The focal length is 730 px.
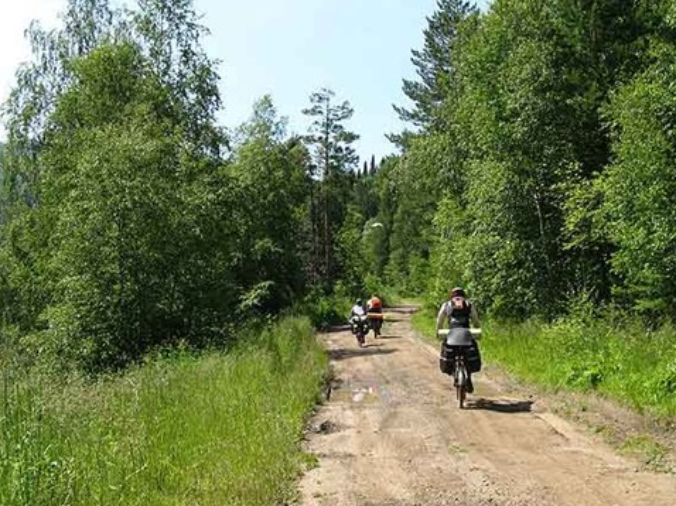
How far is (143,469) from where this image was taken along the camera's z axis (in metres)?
7.74

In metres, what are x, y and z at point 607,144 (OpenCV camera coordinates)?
(9.23, -3.71, 25.10)

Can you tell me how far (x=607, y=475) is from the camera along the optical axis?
26.0 ft

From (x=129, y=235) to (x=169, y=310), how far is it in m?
2.75

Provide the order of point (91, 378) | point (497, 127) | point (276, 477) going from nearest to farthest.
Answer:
point (276, 477)
point (91, 378)
point (497, 127)

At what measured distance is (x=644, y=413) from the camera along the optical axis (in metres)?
10.5

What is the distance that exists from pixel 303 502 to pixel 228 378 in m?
5.98

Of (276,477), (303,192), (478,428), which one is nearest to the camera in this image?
(276,477)

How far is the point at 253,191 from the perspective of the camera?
38783mm

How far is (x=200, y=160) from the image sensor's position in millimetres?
28864

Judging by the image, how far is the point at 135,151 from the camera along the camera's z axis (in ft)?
72.4

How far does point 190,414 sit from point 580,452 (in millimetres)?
5184

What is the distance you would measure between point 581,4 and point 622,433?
18.4 meters

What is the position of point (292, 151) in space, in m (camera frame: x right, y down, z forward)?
(-2.92, -6.42, 46.25)

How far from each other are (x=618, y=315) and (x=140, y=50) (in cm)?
2376

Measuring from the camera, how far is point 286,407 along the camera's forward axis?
38.2 ft

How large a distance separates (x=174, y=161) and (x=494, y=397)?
14.8m

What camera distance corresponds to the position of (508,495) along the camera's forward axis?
7371 mm

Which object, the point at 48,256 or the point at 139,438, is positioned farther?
the point at 48,256

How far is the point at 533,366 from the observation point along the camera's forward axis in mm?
15799

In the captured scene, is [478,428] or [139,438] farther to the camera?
[478,428]

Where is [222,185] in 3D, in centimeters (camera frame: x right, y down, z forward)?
(-458, -267, 2894)

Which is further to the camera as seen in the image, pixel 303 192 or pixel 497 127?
pixel 303 192
